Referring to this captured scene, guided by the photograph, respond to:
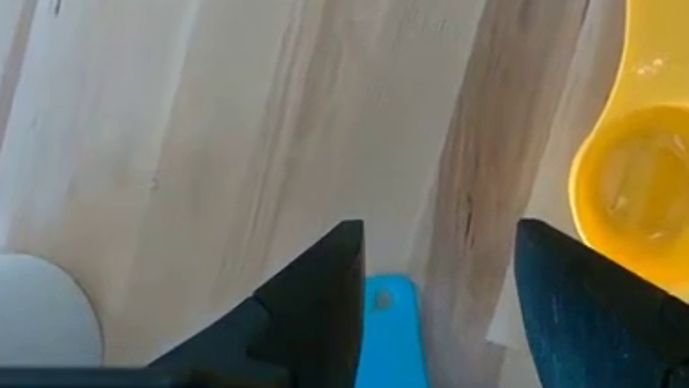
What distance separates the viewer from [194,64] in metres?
0.29

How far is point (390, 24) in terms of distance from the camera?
10.62 inches

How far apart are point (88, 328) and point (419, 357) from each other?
0.17m

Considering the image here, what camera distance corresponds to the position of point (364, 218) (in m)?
0.28

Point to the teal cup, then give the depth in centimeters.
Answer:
(390,379), 26.3 centimeters

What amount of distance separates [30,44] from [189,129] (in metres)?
0.10

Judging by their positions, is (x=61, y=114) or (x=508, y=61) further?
(x=61, y=114)

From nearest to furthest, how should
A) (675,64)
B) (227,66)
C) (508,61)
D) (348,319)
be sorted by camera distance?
(348,319) → (675,64) → (508,61) → (227,66)

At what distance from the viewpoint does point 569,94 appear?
0.831 feet

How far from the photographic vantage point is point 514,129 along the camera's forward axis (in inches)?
10.26

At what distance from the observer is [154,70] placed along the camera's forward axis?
30.0 cm

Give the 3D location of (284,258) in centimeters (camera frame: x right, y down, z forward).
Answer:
(-2.8, 3.1, 29.3)

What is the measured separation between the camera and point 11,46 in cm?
31.8

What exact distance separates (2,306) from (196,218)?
0.297 ft

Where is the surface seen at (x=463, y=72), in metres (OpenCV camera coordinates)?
(0.054, -0.056, 0.264)

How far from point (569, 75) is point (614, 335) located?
0.21 metres

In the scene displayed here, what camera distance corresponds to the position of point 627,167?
246 mm

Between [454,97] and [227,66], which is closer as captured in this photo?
[454,97]
